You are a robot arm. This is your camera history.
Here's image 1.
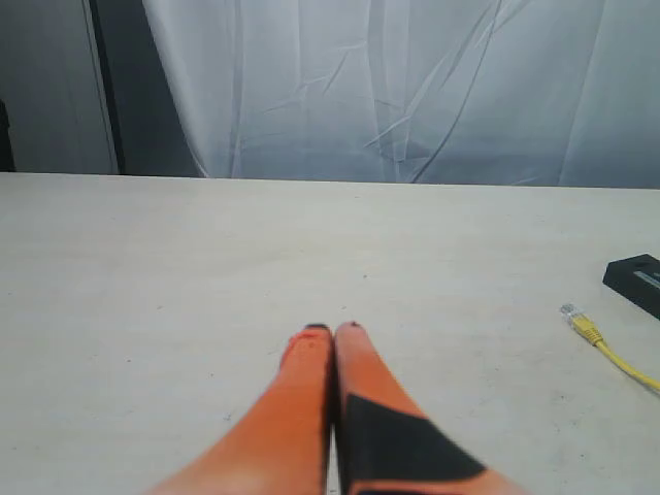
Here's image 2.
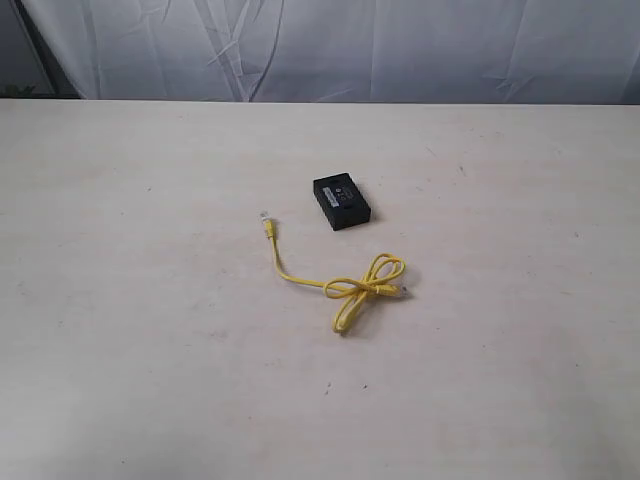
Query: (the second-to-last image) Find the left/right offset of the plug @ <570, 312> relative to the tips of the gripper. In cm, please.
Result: 21.4 centimetres to the right.
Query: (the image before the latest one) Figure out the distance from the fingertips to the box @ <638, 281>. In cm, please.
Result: Approximately 45.0 centimetres.
